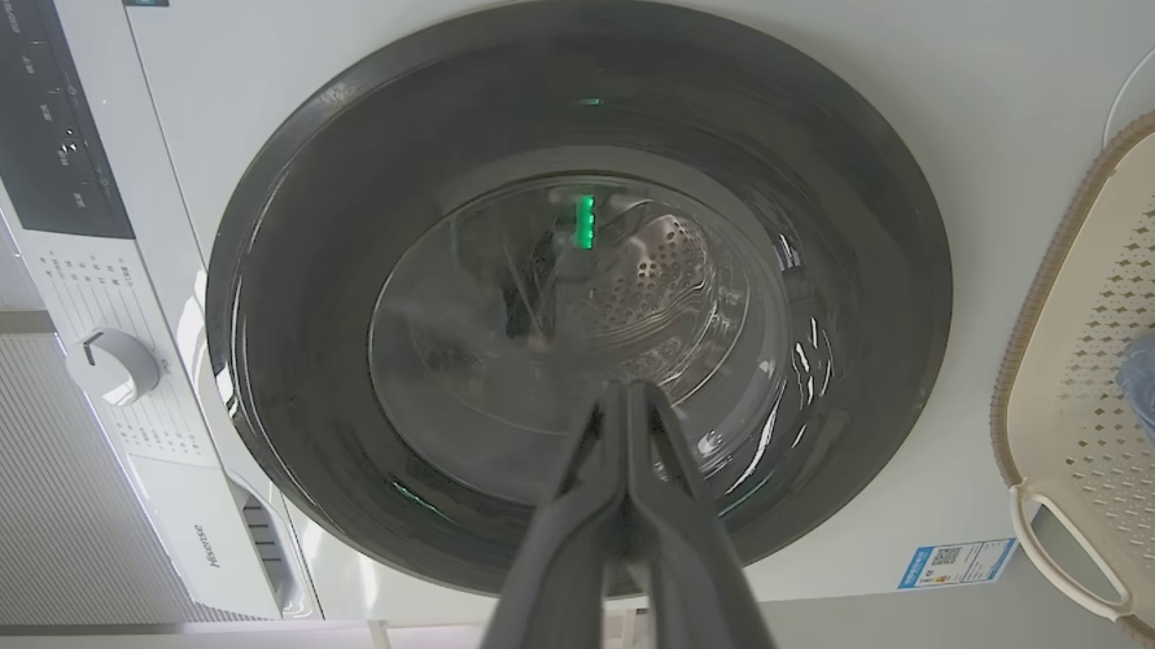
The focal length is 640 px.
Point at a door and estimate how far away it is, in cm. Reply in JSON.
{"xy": [300, 220], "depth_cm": 34.7}
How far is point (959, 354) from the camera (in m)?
0.492
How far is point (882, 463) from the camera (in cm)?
49.4
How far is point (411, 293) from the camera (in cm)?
42.9
